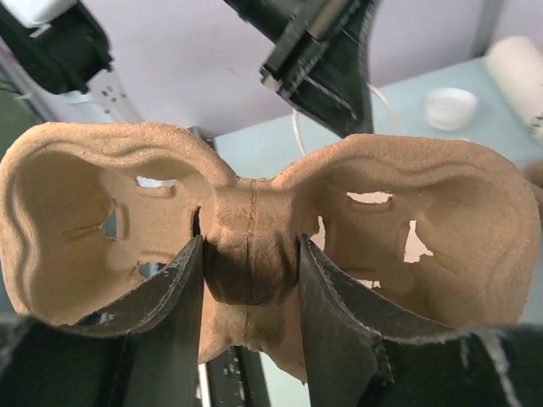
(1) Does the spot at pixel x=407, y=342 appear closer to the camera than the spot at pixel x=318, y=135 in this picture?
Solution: Yes.
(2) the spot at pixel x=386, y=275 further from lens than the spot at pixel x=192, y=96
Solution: No.
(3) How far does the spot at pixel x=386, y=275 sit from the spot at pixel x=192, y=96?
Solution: Approx. 30.0 inches.
